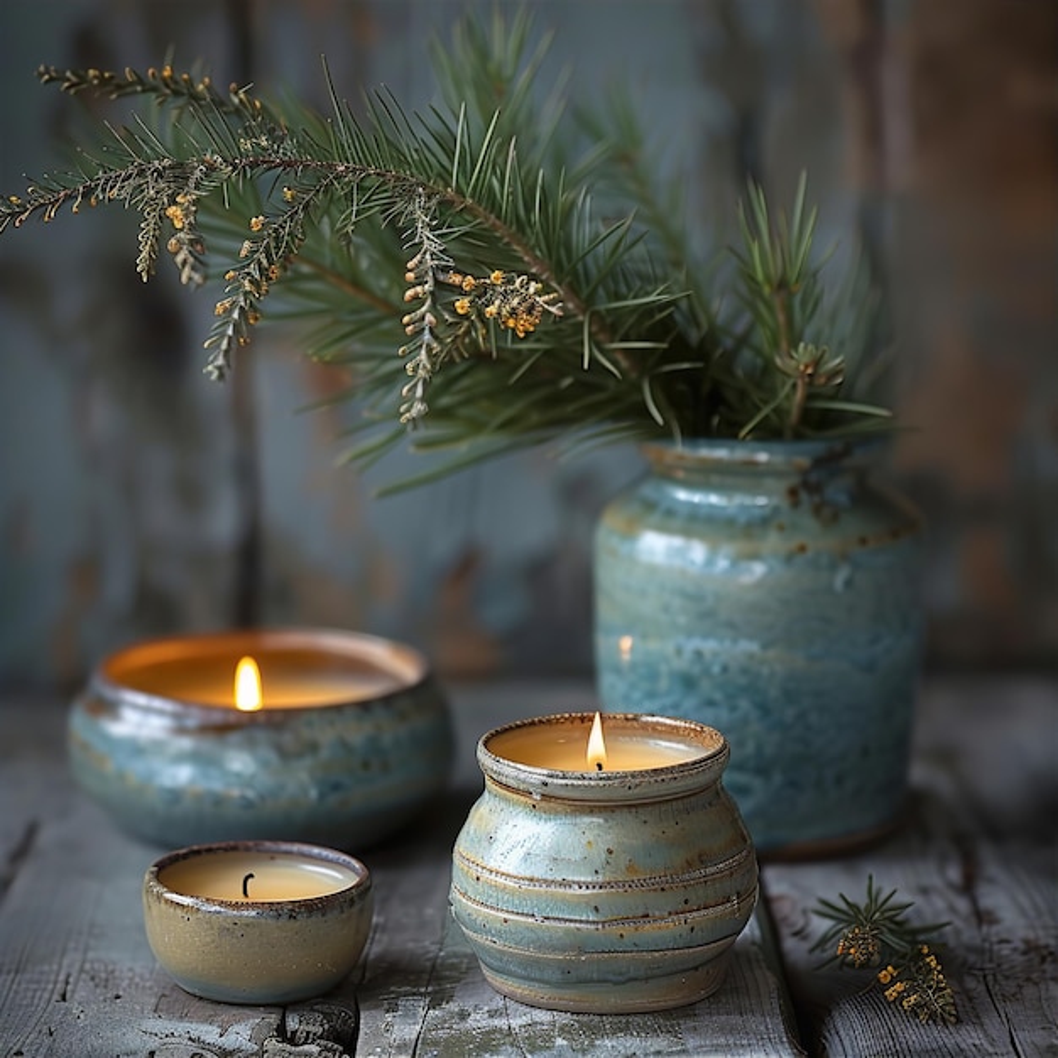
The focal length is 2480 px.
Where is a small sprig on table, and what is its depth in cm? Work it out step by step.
Location: (889, 952)
Opposite edges: (820, 899), (957, 1016)
Apparent span = √((957 - 820)² + (1016 - 899)²) = 180 px
Real span ≈ 5.9 cm
Distance from the camera = focal length · real span / apparent span = 2480 · 5.9 / 180 = 81.3 cm
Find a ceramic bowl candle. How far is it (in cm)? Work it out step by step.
Location: (267, 756)
Opposite edges: (68, 739), (450, 736)
Apparent span = √((450 - 68)² + (739 - 736)²) = 382 px
Real span ≈ 14.0 cm
Distance from the camera = focal length · real span / apparent span = 2480 · 14.0 / 382 = 90.9 cm
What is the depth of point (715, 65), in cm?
117.2
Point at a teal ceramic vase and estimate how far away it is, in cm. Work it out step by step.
Location: (771, 627)
Opposite edges: (693, 445), (862, 840)
Apparent span = √((862 - 693)² + (840 - 445)²) = 430 px
Real span ≈ 15.8 cm
Distance from the camera = focal length · real span / apparent span = 2480 · 15.8 / 430 = 91.1 cm
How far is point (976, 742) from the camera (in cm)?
108.8
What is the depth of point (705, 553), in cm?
90.5
